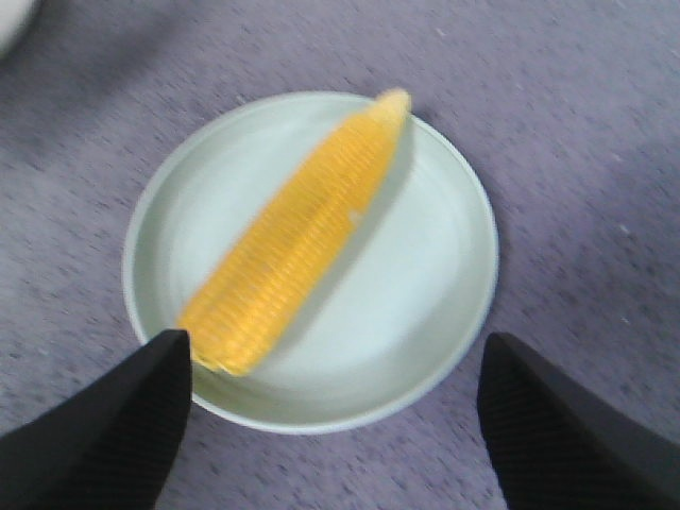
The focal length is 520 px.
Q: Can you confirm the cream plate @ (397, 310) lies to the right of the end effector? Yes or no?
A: yes
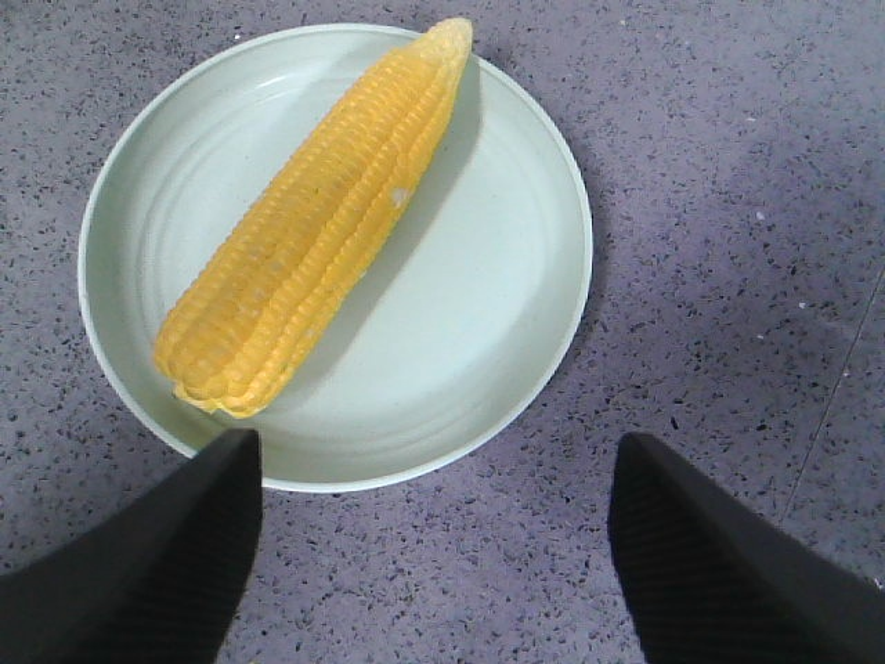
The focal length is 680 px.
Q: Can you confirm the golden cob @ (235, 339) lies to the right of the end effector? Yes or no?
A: no
